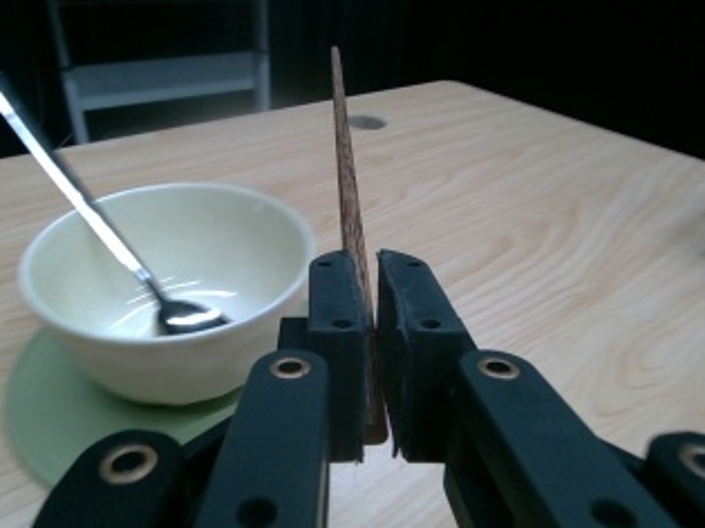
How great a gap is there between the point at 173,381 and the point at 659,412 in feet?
0.77

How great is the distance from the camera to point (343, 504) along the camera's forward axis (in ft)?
0.63

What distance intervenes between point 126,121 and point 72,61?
0.30 meters

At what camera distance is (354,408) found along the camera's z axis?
0.266 feet

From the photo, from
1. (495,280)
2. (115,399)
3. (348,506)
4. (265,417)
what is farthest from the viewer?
(495,280)

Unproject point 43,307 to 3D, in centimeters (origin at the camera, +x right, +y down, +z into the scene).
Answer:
(-11.2, 1.6, 16.7)

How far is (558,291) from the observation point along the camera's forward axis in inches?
12.98

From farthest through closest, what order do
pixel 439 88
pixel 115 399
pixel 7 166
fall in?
pixel 439 88 > pixel 7 166 > pixel 115 399

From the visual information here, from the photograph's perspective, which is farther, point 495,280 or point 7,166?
point 7,166

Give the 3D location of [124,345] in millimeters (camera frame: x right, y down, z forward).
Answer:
(-78, 28, 159)

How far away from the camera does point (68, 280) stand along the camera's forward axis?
0.21 meters

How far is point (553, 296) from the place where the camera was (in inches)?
12.78

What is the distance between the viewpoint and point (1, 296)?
26.7 cm

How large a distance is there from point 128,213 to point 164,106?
179.7cm

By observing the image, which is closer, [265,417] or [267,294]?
[265,417]

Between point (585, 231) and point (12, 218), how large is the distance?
43.7 cm

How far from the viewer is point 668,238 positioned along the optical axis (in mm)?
405

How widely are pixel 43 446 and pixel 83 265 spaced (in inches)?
3.25

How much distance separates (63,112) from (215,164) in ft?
4.69

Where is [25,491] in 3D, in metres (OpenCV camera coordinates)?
(-0.129, 0.090, 0.180)

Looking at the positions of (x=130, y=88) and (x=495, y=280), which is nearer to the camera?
(x=495, y=280)

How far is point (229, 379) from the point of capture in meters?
0.20

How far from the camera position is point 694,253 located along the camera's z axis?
38.9 centimetres
